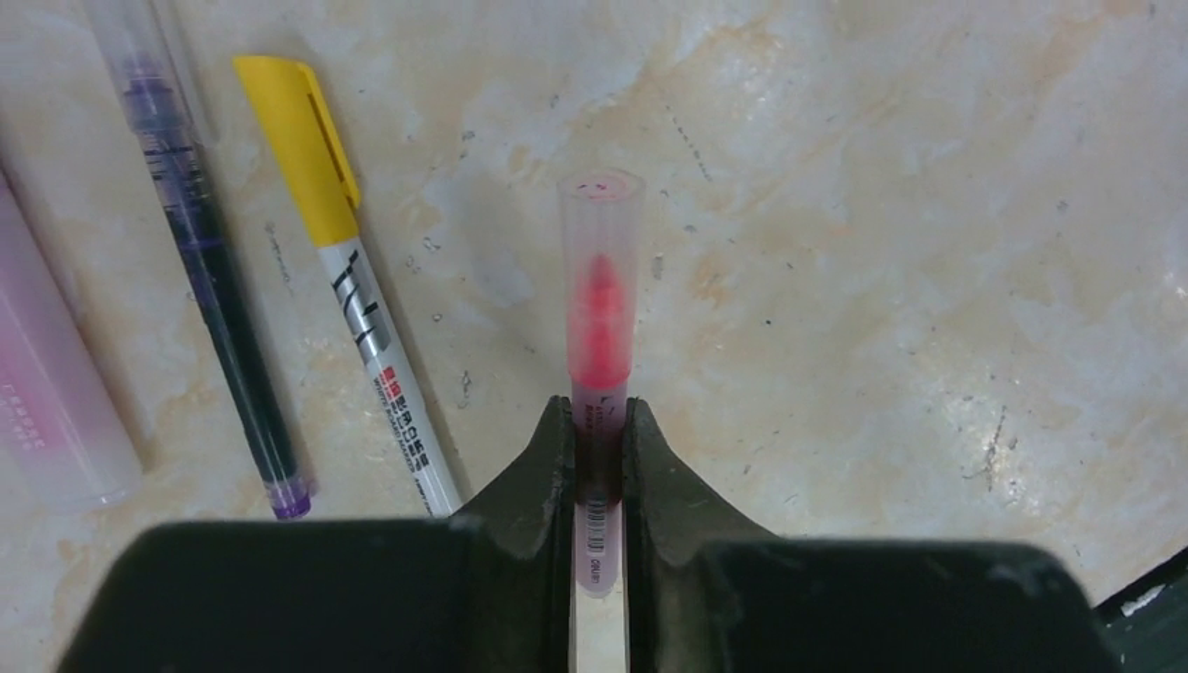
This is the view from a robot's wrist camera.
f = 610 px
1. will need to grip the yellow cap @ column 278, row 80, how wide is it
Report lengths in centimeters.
1.4 centimeters
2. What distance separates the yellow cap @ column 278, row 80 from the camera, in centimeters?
12.8 centimeters
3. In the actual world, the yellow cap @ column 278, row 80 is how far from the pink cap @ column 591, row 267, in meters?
0.081 meters
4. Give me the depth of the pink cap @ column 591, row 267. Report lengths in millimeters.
112 millimeters
